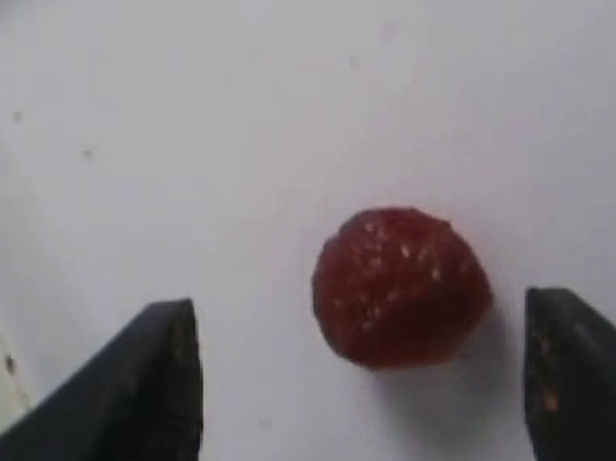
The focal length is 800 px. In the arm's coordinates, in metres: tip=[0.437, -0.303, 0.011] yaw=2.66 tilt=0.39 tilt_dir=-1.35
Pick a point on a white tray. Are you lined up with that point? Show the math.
White tray: at (195, 23)
Going straight down, the gripper lands at: (366, 342)
Error right in the picture ≈ -0.038 m
Error up in the picture ≈ 0.051 m
Picture right, in the arm's axes = (cos(yaw), sin(yaw)) = (cos(2.66), sin(2.66)) = (-0.886, 0.463)
Picture up, in the arm's axes = (-sin(yaw), cos(yaw)) = (-0.463, -0.886)
Move = error right · picture right + error up · picture up = -0.038 · (-0.886, 0.463) + 0.051 · (-0.463, -0.886) = (0.010, -0.063) m
Target = tip + move = (0.437, -0.303) + (0.010, -0.063) = (0.447, -0.366) m
Distance to move = √(0.010² + (-0.063)²) = 0.064 m
Lined up (within 0.02 m)? 0.064 ≥ 0.02, so no
